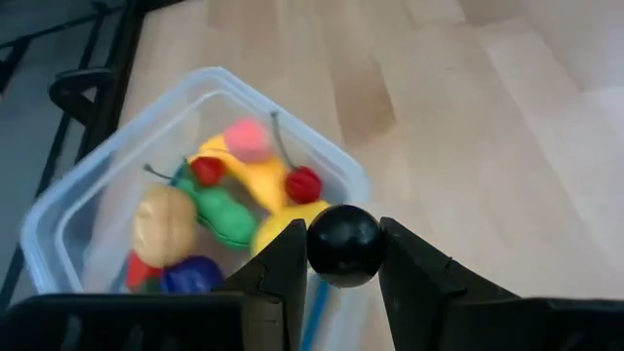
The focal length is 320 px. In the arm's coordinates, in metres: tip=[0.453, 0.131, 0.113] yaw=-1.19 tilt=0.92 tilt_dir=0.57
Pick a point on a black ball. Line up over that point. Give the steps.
Black ball: at (343, 245)
Spot straight below the gripper: (344, 233)
Gap right in the image ≈ 0.003 m
Gap up in the image ≈ -0.011 m
Image right, in the arm's axes = (cos(yaw), sin(yaw)) = (cos(-1.19), sin(-1.19)) = (0.372, -0.928)
Image up, in the arm's axes = (-sin(yaw), cos(yaw)) = (0.928, 0.372)
Move = gap right × image right + gap up × image up = 0.003 × (0.372, -0.928) + (-0.011) × (0.928, 0.372) = (-0.009, -0.007) m
Goal = tip + move = (0.453, 0.131) + (-0.009, -0.007) = (0.444, 0.124) m
Length of the move = √((-0.009)² + (-0.007)²) = 0.011 m
Lined up already (within 0.02 m)? 0.011 < 0.02, so yes
